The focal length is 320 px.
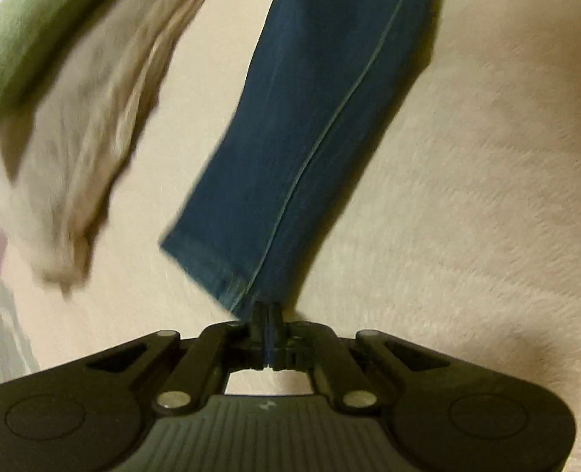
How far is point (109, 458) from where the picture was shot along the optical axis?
0.128 ft

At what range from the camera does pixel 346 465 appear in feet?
0.145

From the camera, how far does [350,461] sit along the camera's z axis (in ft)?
0.148

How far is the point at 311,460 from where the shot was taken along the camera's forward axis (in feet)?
0.150

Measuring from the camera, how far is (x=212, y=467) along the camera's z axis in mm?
43

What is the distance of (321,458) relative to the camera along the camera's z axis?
0.046 meters
